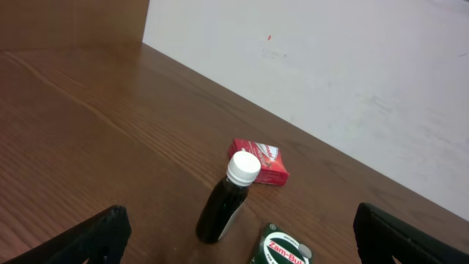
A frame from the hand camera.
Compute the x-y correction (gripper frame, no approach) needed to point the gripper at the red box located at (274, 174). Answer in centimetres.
right: 6.0 and down: 15.3
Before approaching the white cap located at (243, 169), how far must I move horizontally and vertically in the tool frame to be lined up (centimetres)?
right: 0.7 and down: 5.3
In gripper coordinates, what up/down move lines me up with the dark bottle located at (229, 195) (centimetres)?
down: 8.3
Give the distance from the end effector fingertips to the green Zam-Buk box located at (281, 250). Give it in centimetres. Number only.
20.0
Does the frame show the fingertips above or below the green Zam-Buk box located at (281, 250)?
above
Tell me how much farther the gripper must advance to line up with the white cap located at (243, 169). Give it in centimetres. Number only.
10.9
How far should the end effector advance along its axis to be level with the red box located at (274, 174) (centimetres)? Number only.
23.8
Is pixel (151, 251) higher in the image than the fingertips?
no
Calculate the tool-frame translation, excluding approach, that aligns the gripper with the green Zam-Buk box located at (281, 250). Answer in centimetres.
right: 5.0 and down: 16.1
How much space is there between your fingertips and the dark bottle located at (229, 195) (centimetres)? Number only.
13.6
